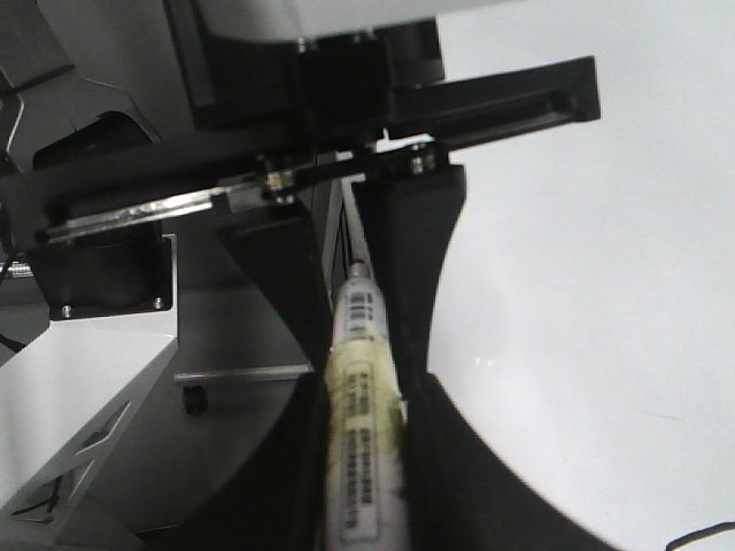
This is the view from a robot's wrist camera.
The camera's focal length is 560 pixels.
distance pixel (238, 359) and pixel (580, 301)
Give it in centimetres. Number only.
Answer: 112.3
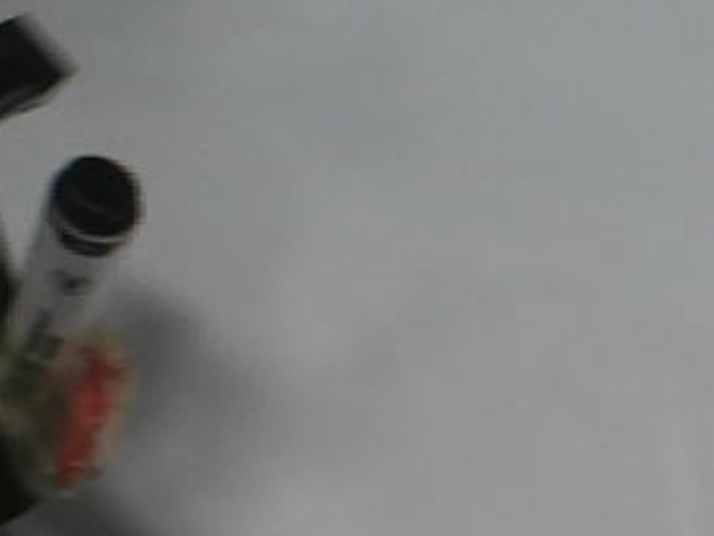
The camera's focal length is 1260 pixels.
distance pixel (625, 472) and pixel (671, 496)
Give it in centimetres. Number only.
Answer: 1.4
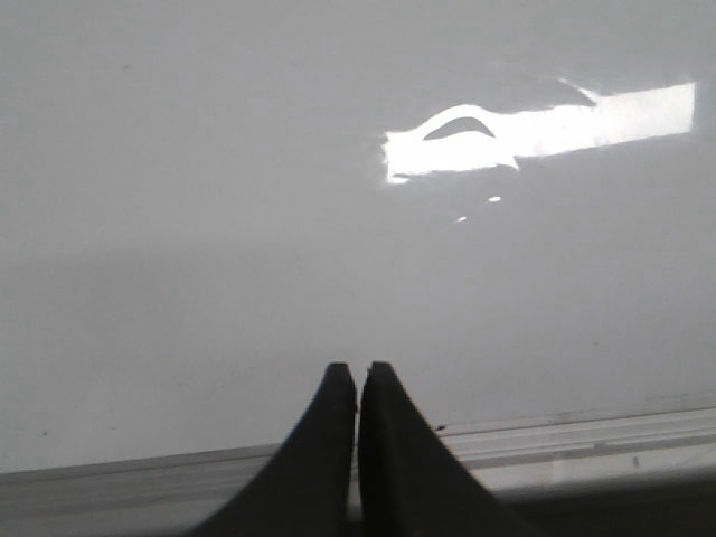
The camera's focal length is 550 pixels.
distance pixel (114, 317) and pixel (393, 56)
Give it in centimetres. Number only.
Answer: 11.9
